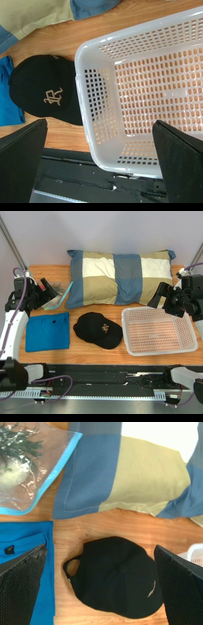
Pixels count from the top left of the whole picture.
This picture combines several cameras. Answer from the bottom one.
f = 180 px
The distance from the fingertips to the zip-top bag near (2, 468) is 0.243 m.
